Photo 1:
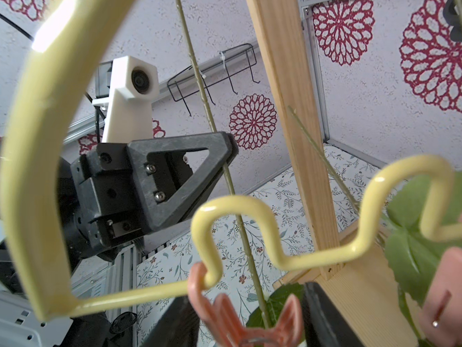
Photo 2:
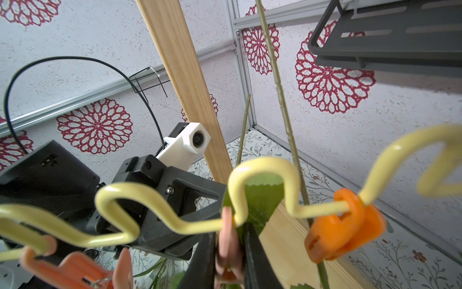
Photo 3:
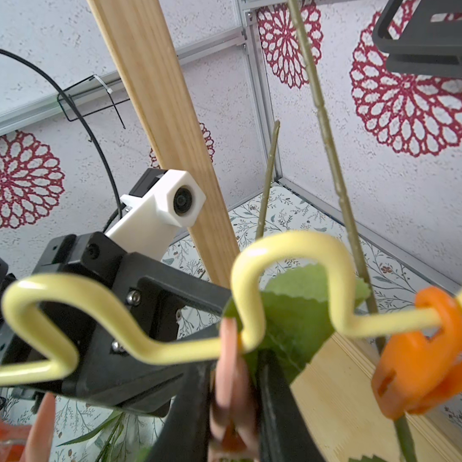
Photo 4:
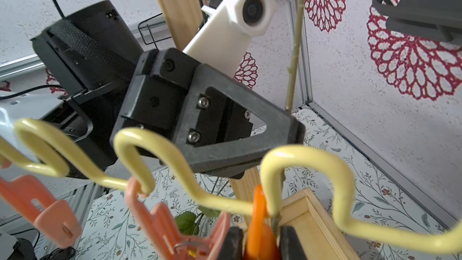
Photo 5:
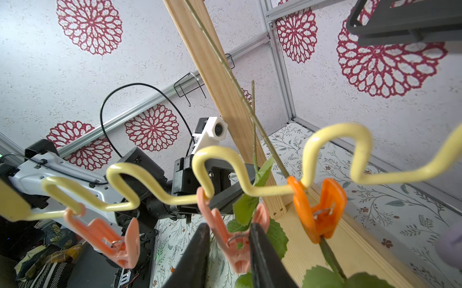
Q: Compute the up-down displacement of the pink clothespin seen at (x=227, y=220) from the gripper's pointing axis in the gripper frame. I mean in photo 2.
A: 2.0 cm up
